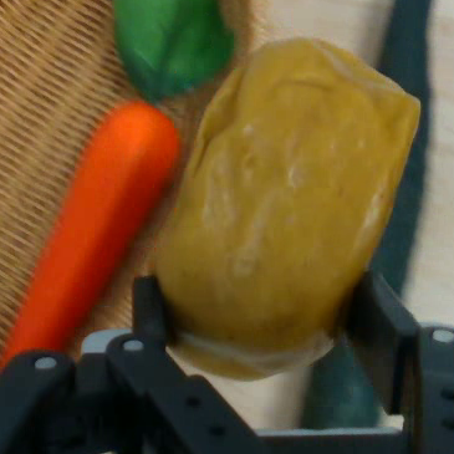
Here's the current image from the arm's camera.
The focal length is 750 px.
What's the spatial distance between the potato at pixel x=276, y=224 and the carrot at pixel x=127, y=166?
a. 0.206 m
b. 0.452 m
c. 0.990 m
a
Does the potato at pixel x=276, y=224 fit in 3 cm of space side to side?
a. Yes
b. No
b
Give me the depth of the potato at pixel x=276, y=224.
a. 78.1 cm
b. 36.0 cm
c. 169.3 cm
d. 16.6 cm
d
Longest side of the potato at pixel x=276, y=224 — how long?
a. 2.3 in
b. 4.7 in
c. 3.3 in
c
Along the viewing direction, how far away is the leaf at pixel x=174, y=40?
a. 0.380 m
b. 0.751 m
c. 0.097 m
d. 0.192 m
a
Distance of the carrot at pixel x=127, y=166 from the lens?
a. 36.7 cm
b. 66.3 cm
a
